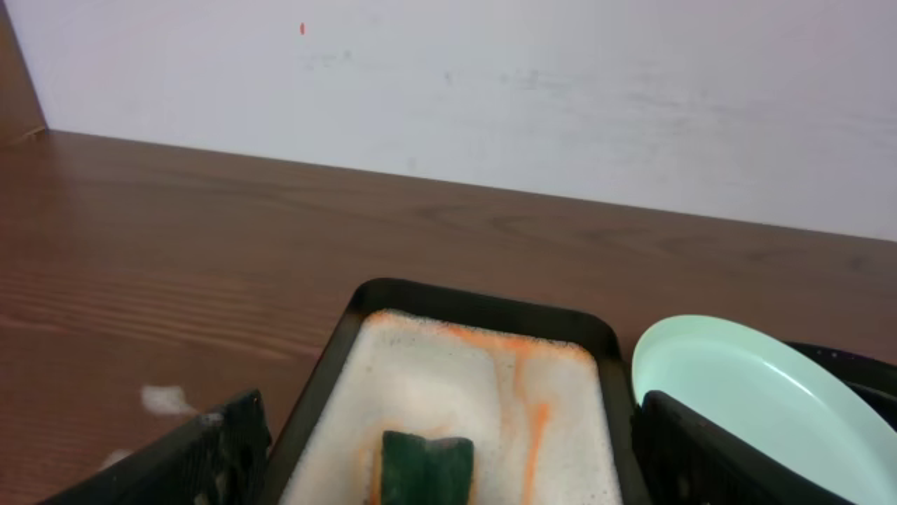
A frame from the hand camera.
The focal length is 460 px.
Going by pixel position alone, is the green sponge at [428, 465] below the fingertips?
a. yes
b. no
a. yes
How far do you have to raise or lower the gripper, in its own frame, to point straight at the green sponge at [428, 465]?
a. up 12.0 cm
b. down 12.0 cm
b. down 12.0 cm
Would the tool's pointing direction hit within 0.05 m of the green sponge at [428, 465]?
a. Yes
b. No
b. No
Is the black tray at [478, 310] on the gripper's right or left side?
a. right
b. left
a. right
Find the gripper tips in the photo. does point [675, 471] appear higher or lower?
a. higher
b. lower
b. lower
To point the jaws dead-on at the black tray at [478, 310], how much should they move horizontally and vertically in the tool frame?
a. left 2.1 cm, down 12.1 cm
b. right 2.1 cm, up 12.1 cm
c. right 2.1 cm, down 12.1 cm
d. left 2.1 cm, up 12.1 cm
c. right 2.1 cm, down 12.1 cm
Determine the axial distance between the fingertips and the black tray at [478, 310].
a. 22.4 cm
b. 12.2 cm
a. 22.4 cm
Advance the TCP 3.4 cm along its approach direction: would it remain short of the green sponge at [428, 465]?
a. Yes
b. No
a. Yes
